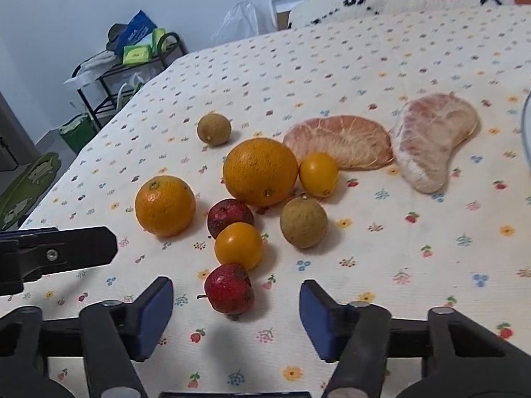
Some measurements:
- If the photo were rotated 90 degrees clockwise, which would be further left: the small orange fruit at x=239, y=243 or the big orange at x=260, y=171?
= the small orange fruit
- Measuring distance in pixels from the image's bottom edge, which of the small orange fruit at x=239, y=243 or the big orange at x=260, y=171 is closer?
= the small orange fruit
